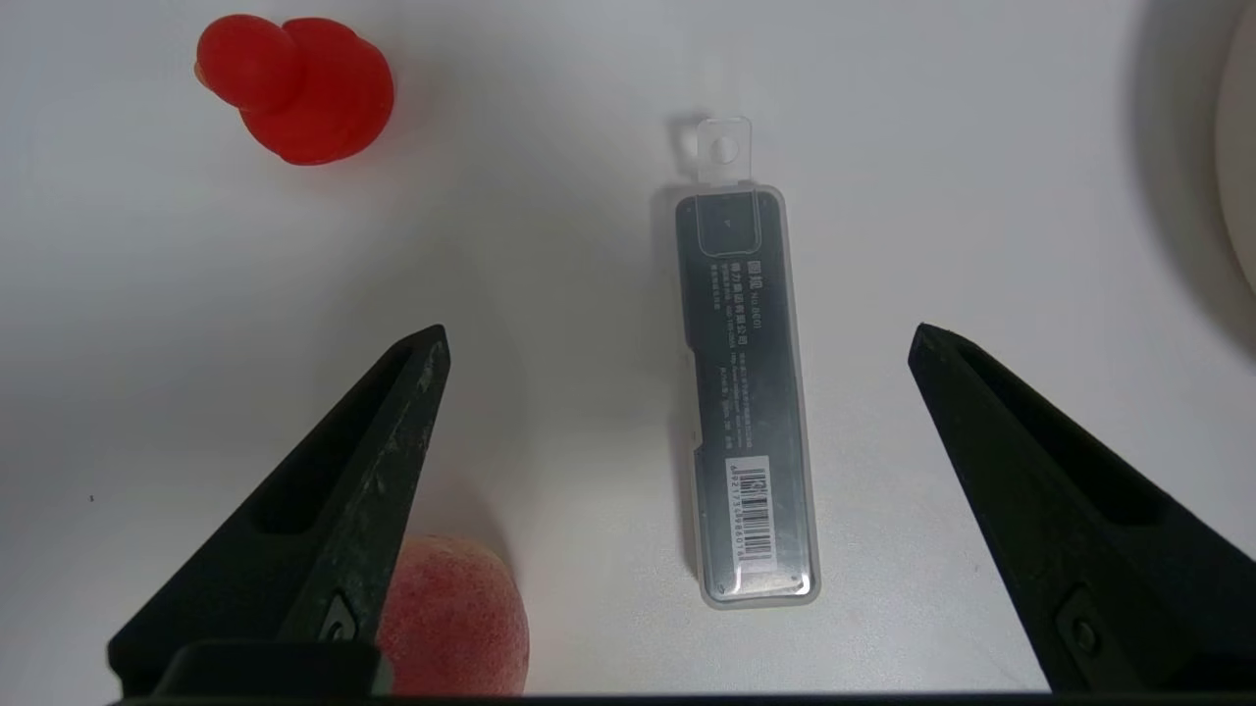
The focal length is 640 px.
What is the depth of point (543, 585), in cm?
20.9
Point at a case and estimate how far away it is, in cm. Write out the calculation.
Position in the image: (746, 393)
Edge pixels: (721, 117), (762, 606)
Apparent size = √((762 − 721)² + (606 − 117)²) = 491 px
Physical size ≈ 15.9 cm
Distance from the camera = focal length × physical size ÷ apparent size = 640 × 15.9 ÷ 491 = 20.7 cm
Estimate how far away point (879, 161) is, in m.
0.215
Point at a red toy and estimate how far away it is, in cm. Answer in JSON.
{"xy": [294, 88], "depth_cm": 19.1}
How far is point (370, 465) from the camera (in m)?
0.083
